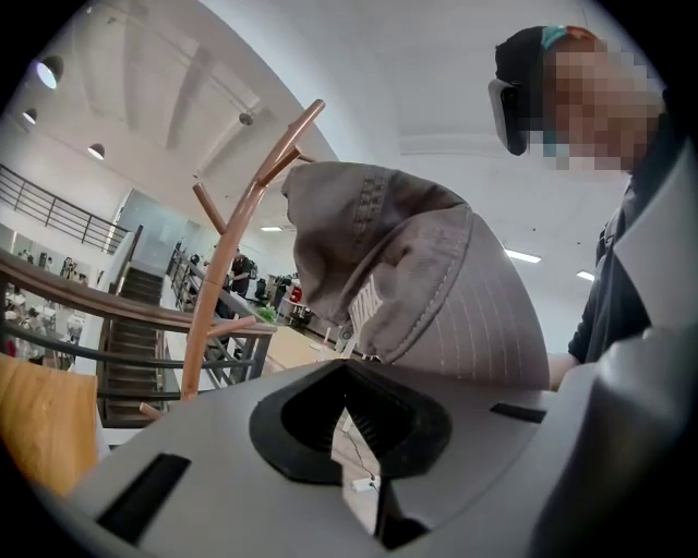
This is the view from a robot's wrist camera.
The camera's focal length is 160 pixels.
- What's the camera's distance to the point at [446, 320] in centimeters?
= 7.1
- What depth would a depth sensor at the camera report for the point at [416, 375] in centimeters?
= 6.6
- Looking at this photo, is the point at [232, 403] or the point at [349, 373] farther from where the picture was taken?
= point at [349, 373]
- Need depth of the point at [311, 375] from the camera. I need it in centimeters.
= 6.4
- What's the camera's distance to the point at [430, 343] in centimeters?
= 7.2
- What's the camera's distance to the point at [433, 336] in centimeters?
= 7.1
